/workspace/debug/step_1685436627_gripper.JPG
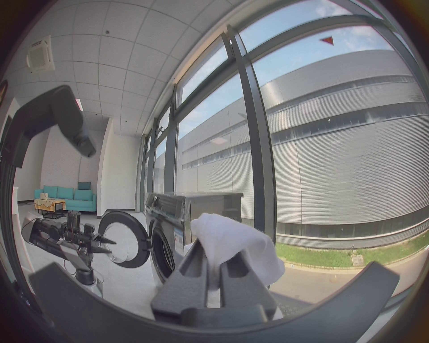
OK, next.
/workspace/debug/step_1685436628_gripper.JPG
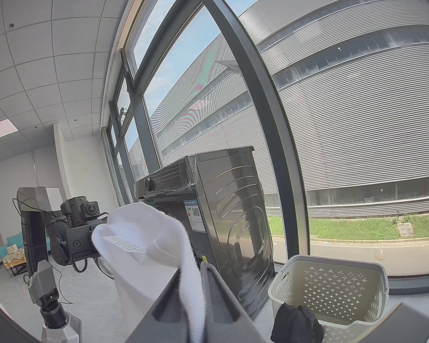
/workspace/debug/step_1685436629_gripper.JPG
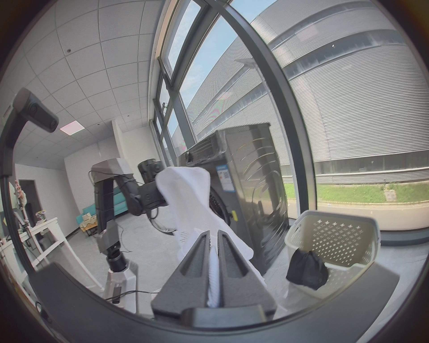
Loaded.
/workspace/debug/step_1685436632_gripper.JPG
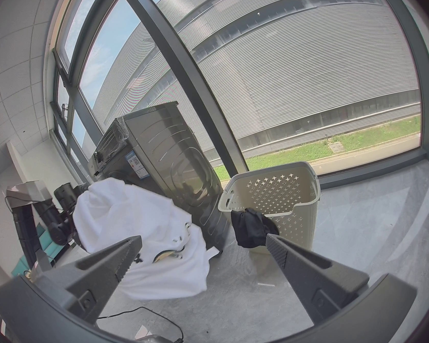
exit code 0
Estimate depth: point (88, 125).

Looks like 1.244m.

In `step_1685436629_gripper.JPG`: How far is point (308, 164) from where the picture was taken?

Roughly 0.570m.

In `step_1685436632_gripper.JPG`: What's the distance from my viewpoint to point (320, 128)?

Estimated at 0.659m.

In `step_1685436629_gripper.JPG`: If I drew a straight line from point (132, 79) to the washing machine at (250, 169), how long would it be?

3.153m or so.

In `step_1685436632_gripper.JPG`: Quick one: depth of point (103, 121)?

I'd say 1.231m.

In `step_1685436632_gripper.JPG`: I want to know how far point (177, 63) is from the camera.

Maybe 0.551m.

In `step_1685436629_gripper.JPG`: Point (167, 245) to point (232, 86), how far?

Close to 1.768m.

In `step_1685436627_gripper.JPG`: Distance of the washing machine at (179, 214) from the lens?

Close to 0.402m.

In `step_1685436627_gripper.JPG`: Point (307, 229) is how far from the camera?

Roughly 0.519m from the viewpoint.

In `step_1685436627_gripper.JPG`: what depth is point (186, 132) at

The camera is 1.648m from point (186, 132).

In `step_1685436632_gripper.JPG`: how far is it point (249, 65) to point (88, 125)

Somewhere around 1.943m.

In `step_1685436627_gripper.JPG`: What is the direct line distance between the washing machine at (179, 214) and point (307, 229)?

Approximately 0.712m.

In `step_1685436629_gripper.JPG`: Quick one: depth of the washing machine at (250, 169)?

Roughly 0.484m from the viewpoint.

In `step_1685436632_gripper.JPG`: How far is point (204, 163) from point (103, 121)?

Roughly 1.472m.

